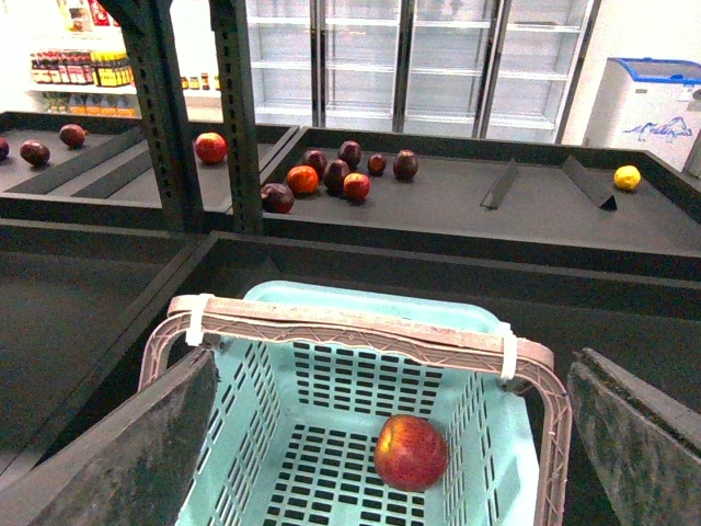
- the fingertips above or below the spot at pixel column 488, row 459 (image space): Above.
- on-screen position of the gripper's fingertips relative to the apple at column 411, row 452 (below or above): Above.
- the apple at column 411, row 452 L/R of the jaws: Right.
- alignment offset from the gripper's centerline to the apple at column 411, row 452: 0.060 m right and 0.353 m down.
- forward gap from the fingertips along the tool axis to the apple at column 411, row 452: 0.242 m.
